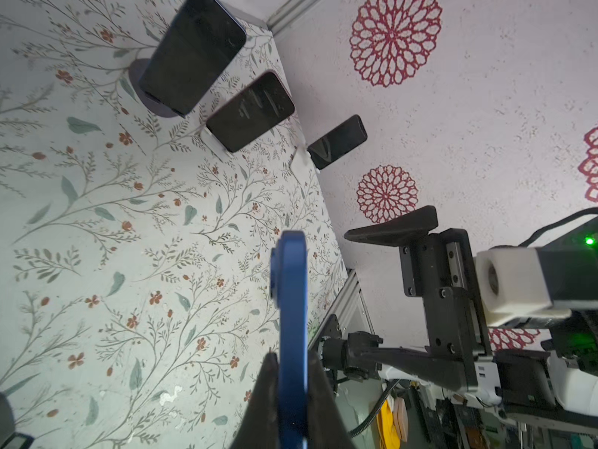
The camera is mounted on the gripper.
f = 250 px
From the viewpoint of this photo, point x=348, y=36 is 65.3 cm away.
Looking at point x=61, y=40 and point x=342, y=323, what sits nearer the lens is point x=61, y=40.
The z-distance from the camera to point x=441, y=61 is 58.5 cm.
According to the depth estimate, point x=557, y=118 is 52.7 cm from the camera.
